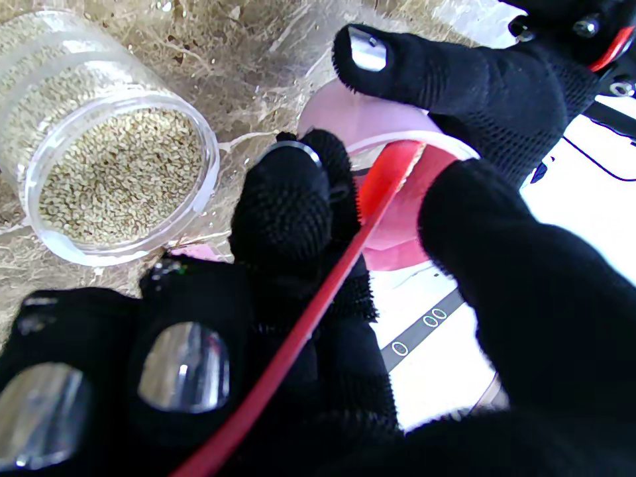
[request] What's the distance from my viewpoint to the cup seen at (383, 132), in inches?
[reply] roughly 6in
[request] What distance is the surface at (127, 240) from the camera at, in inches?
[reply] roughly 6in
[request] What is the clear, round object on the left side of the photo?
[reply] A clear plastic jar
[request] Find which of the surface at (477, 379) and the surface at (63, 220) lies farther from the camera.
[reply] the surface at (477, 379)
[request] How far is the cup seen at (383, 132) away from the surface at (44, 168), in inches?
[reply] roughly 5in
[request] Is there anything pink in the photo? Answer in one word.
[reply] Yes
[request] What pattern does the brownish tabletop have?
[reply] It has a marble-like pattern with pale, irregular veins.
